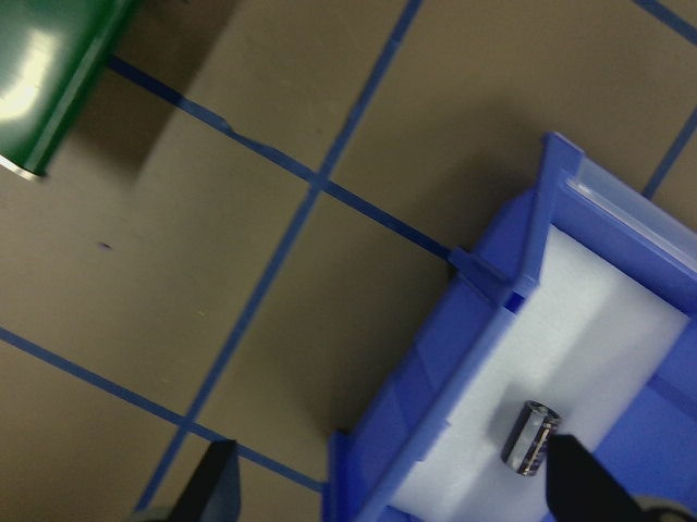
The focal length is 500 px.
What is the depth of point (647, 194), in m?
0.389
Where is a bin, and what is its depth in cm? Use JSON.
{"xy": [430, 393], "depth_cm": 31.0}
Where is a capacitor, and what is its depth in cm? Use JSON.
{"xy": [530, 438], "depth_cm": 40.6}
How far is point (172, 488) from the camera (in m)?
0.425
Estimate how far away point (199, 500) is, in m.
0.113
